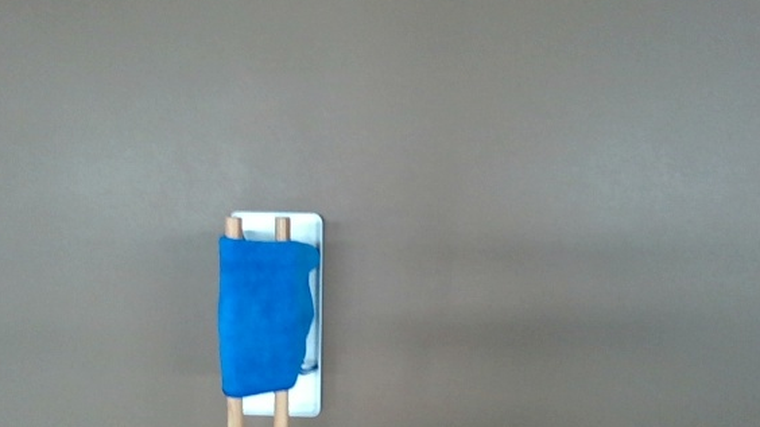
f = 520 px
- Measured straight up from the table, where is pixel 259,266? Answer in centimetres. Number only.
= 12.9
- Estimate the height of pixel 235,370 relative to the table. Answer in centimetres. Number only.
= 13.4
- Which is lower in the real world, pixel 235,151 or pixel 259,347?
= pixel 235,151
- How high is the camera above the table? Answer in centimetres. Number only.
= 60.6
